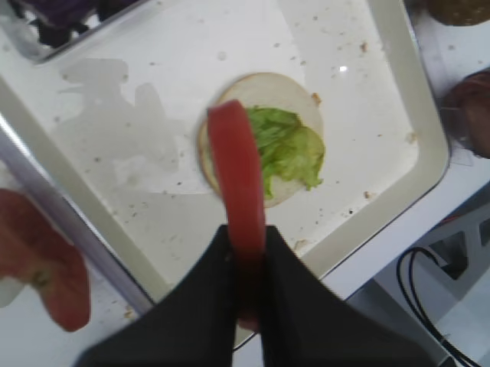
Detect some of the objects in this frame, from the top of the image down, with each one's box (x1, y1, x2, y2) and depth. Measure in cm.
white tray: [1, 0, 449, 300]; 23.7 cm
clear plastic container: [0, 0, 145, 63]; 20.8 cm
round bread slice: [198, 73, 323, 208]; 25.3 cm
green lettuce leaf: [247, 108, 325, 198]; 26.2 cm

